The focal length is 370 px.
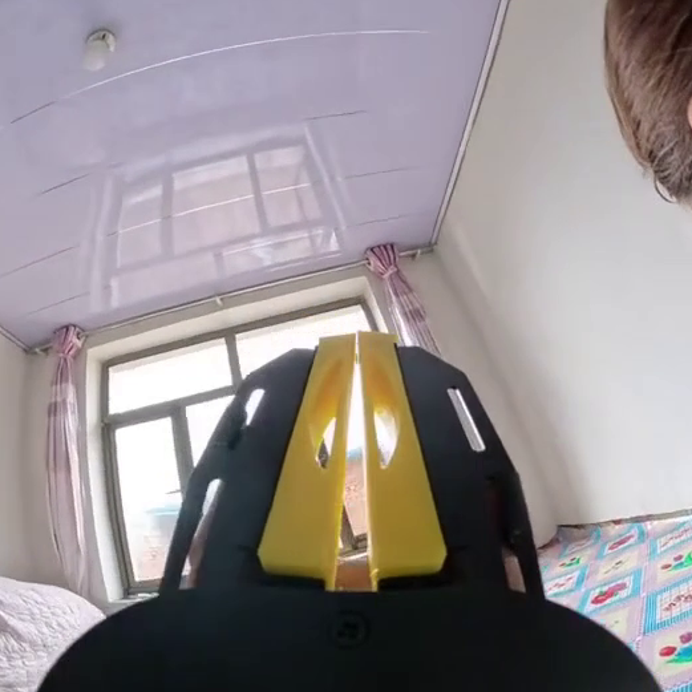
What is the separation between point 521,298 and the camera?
2037 mm

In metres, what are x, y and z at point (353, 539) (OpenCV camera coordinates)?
(0.040, 1.204, 2.144)

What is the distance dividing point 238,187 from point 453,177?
1437 millimetres

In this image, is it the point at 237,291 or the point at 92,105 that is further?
the point at 237,291

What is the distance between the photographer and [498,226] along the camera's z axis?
2061 mm

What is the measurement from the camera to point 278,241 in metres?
2.432

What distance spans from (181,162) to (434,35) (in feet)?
4.575

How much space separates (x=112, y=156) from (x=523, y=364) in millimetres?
2550

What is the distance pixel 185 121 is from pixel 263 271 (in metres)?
1.315

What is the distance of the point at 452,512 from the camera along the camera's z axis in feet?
0.224

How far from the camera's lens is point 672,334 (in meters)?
1.121

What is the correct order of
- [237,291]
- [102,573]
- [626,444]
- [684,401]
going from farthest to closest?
[237,291] > [102,573] > [626,444] > [684,401]

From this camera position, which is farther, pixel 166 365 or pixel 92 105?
pixel 166 365

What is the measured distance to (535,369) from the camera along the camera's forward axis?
2051 mm

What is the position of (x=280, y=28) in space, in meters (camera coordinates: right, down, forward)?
(-0.285, -1.304, 1.199)

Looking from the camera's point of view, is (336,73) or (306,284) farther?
(306,284)

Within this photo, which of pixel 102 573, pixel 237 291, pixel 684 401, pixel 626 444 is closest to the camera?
pixel 684 401

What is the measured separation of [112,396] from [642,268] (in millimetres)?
3471

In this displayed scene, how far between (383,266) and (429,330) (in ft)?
2.073

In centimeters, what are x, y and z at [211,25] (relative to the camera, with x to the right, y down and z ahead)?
(-54.7, -125.8, 110.0)

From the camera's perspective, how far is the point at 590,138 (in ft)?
4.046

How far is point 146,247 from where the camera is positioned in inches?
81.15

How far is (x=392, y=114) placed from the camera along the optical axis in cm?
177.4
